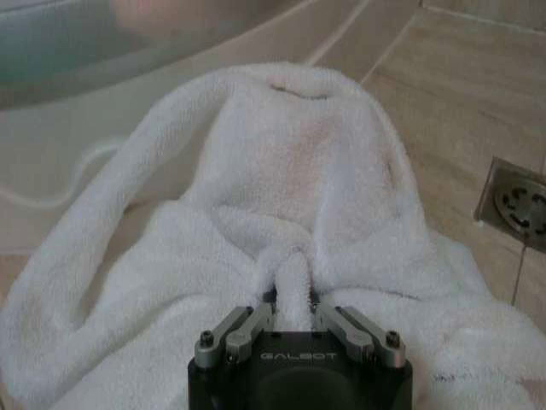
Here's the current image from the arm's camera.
sensor-to-pixel (x=252, y=122) distance - 22.0cm
sensor-to-pixel (x=344, y=317) distance - 17.4cm
sensor-to-pixel (x=354, y=278) distance - 21.2cm
sensor-to-pixel (x=411, y=268) distance - 20.4cm
sensor-to-pixel (x=186, y=295) distance - 21.8cm
sensor-to-pixel (x=218, y=81) distance - 22.6cm
